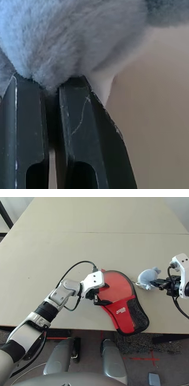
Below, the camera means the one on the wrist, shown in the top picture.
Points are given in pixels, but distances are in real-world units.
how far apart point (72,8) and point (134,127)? 7.9 centimeters
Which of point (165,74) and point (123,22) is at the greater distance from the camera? point (165,74)
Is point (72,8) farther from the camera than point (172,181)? no
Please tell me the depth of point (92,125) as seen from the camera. 9.2 centimeters
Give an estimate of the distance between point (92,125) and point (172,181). 7.9 centimeters
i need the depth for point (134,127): 16.1 centimeters
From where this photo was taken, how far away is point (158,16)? 10.4 centimeters
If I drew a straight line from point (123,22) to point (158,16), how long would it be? 1.0 centimeters
